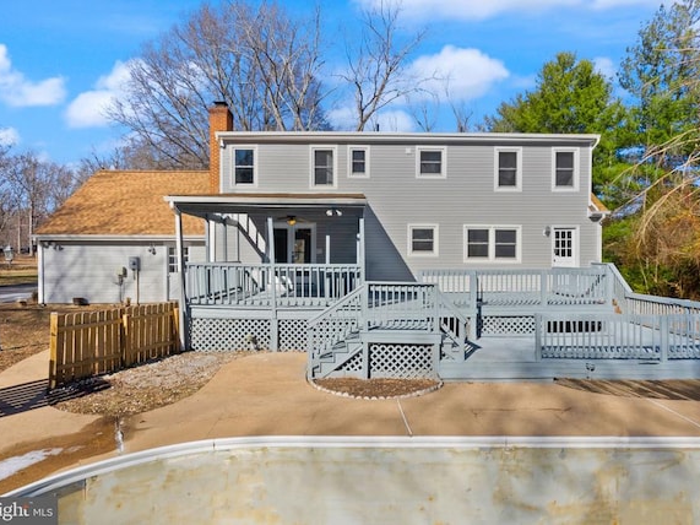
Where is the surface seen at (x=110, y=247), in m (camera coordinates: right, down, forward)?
(-8.95, -0.57, 16.62)

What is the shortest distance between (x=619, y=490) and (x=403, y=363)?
378cm

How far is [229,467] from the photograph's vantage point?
5080 millimetres

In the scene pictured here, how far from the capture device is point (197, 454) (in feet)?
16.8

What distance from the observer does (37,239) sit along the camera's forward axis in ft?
54.4

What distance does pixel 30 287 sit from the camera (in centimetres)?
2489

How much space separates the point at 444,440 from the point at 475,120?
96.4ft

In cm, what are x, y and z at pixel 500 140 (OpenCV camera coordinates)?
(472, -381, 1339)

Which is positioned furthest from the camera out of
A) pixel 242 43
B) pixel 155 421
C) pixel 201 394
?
pixel 242 43

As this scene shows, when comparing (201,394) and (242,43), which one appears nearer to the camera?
(201,394)

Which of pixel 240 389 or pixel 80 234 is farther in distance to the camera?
pixel 80 234

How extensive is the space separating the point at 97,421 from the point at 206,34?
1193 inches

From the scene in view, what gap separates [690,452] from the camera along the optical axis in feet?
16.5

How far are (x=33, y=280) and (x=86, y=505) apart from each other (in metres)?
30.9

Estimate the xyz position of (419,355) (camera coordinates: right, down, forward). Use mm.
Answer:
(1290, 1701, 7935)

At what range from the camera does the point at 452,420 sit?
232 inches

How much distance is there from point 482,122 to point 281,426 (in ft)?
98.7

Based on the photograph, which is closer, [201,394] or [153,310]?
[201,394]

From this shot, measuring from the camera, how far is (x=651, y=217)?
13.7 metres

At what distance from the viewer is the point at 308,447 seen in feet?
17.1

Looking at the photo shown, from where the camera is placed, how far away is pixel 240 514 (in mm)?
4843

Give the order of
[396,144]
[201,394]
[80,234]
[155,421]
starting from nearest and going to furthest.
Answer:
[155,421] → [201,394] → [396,144] → [80,234]

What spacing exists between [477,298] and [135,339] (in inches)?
305
